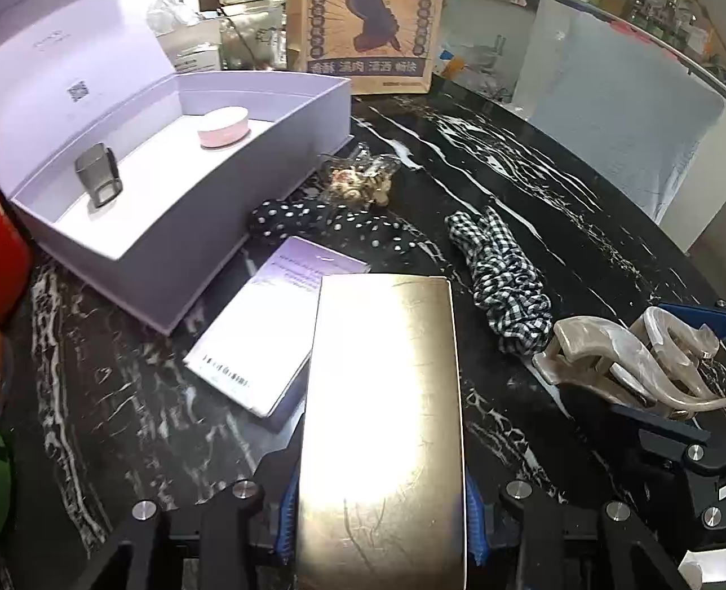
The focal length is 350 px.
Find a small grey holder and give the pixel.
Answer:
(97, 175)

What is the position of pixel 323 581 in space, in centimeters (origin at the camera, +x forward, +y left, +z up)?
(6.2, 1.1, -6.9)

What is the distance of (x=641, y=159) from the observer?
561 millimetres

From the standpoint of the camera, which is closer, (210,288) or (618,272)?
(210,288)

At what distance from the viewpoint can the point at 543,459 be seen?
13.2 cm

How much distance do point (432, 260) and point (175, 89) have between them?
347 mm

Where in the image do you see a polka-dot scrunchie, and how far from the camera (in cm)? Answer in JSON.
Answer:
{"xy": [323, 223], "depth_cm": 18.4}

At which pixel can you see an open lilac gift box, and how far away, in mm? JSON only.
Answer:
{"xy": [199, 223], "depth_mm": 163}

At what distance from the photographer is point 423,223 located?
0.221 meters

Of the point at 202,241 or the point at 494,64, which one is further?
the point at 494,64

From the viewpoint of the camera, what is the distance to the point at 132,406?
14.1 centimetres

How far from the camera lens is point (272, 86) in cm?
27.0

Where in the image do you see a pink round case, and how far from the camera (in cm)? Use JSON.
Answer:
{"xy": [224, 126], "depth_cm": 25.9}

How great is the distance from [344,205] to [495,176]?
14.6 cm

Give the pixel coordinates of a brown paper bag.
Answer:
(368, 14)

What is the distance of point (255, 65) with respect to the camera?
1.254 ft

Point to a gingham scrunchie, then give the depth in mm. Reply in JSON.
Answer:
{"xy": [503, 284], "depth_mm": 158}

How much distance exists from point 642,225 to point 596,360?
0.794ft

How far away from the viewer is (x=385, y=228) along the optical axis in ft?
0.596

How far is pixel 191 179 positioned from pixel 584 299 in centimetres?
30.1

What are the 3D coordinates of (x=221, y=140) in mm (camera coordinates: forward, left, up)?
(266, 125, 139)

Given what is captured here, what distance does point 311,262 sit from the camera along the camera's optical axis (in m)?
0.175

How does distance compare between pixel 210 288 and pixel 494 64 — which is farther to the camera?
pixel 494 64
